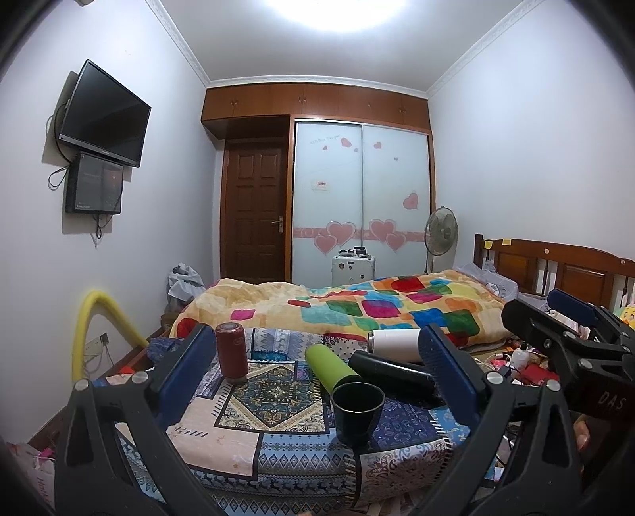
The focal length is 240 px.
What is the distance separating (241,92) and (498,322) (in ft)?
9.662

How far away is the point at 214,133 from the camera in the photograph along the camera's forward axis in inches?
100.55

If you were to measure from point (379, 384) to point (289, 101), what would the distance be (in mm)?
2609

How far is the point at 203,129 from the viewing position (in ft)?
7.420

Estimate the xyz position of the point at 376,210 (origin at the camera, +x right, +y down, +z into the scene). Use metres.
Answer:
(0.582, -0.458, 2.382)

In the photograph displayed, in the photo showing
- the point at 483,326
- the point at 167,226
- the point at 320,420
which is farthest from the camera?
the point at 167,226

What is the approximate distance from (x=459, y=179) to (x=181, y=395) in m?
2.391

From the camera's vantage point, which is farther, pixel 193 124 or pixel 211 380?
pixel 193 124

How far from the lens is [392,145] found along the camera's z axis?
2.320 metres

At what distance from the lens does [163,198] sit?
1655 mm

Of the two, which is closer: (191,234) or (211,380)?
(211,380)

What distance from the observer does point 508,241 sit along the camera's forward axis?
1281 millimetres

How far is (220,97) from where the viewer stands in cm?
212.4

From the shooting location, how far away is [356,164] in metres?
2.335

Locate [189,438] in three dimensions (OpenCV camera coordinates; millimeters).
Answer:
(-197, 279, 256)

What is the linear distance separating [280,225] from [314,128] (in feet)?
4.005

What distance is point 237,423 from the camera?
1.032 ft

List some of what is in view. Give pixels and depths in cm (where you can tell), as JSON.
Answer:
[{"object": "red bottle", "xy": [231, 351], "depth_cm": 42.3}, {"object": "yellow foam tube", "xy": [99, 297]}, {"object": "black bottle", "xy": [391, 375], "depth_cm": 40.4}, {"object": "wall TV", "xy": [103, 115]}, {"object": "lime green bottle", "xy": [331, 366], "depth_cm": 42.9}, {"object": "white bottle", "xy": [397, 344], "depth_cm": 50.3}]
